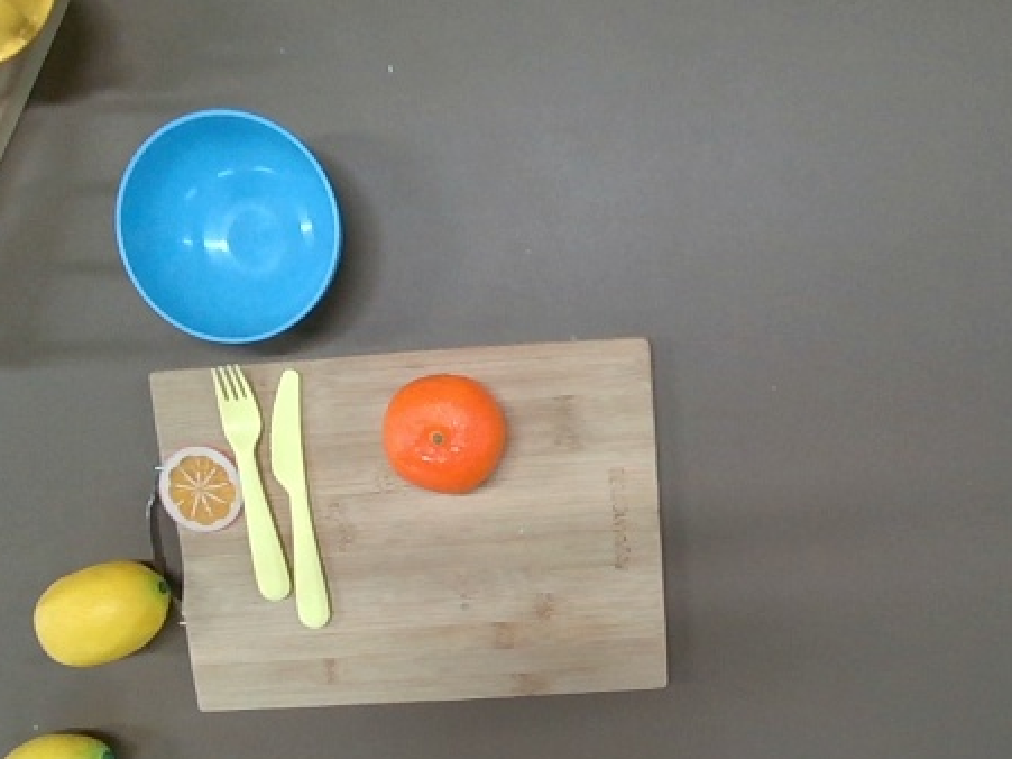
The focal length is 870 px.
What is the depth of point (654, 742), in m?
0.615
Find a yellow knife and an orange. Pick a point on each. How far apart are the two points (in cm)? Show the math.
Yellow knife: at (286, 439), depth ≈ 57.1 cm
Orange: at (445, 427), depth ≈ 51.4 cm
Difference across the image ≈ 11.4 cm
Depth difference = 57.1 − 51.4 = 5.7 cm
Total distance = √(difference across the image² + depth difference²) = √(11.4² + 5.7²) = 12.7 cm
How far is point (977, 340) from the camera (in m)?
0.566
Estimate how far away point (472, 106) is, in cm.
55.2
